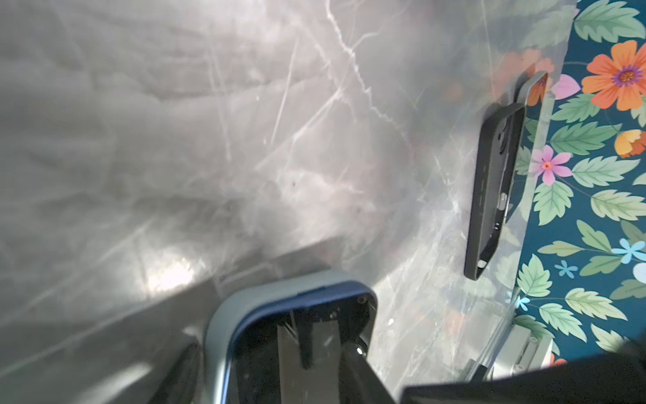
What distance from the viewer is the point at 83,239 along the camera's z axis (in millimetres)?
61

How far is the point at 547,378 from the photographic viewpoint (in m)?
0.13

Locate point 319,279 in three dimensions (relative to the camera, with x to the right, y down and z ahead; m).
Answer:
(-0.003, 0.029, 0.124)

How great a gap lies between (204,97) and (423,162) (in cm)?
14.9

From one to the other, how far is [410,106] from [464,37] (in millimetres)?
73

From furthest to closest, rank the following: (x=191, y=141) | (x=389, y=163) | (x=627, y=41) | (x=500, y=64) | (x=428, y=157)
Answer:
(x=627, y=41) → (x=500, y=64) → (x=428, y=157) → (x=389, y=163) → (x=191, y=141)

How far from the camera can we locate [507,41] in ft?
0.88

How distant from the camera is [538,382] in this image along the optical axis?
0.13m

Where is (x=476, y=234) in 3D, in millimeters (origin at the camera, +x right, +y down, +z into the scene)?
(136, 27, 306)

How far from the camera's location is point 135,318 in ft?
0.25

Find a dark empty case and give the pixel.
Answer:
[493,189]

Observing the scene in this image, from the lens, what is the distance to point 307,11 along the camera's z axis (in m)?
0.10

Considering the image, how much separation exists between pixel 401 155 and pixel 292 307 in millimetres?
102

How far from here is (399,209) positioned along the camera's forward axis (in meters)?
0.18

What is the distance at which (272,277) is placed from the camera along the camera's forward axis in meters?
0.11

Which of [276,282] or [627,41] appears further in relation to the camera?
[627,41]

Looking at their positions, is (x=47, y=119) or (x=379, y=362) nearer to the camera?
(x=47, y=119)

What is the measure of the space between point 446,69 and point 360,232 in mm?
109
